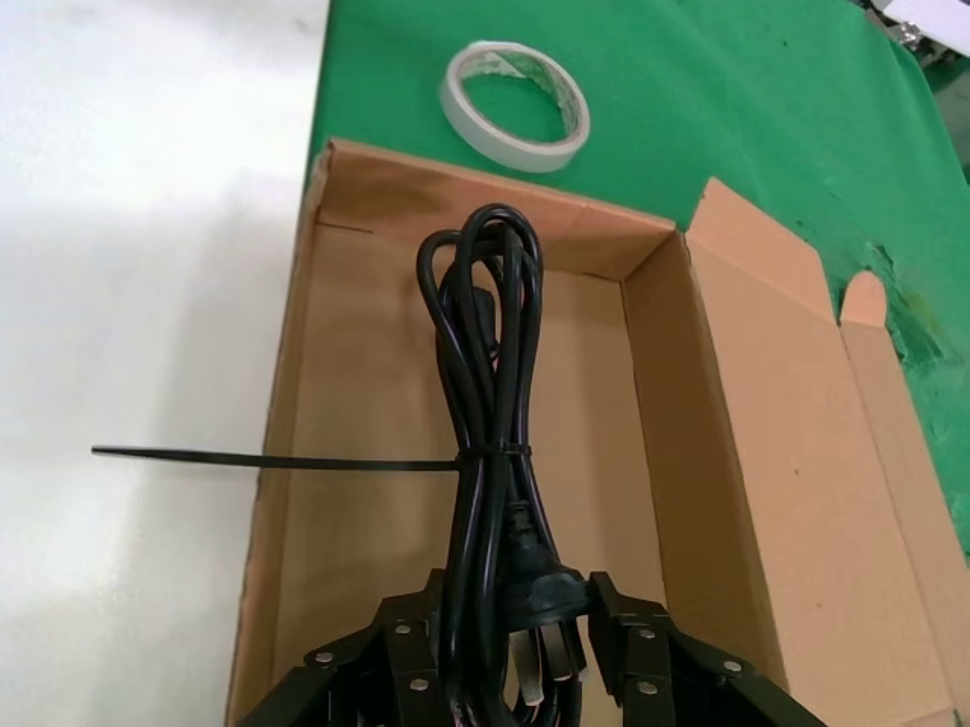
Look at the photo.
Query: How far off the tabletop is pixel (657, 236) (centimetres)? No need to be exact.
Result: Approx. 4cm.
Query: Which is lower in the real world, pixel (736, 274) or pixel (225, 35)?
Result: Pixel (225, 35).
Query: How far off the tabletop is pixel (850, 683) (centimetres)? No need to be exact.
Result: Approx. 3cm.
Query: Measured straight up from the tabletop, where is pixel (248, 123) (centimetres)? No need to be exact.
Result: Approx. 0cm.
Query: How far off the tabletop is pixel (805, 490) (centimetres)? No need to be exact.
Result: Approx. 3cm.
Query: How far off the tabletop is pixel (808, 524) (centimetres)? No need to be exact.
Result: Approx. 3cm.
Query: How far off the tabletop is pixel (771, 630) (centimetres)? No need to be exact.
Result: Approx. 5cm.
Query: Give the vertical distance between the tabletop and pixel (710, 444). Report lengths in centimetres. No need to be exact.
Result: Approx. 4cm.
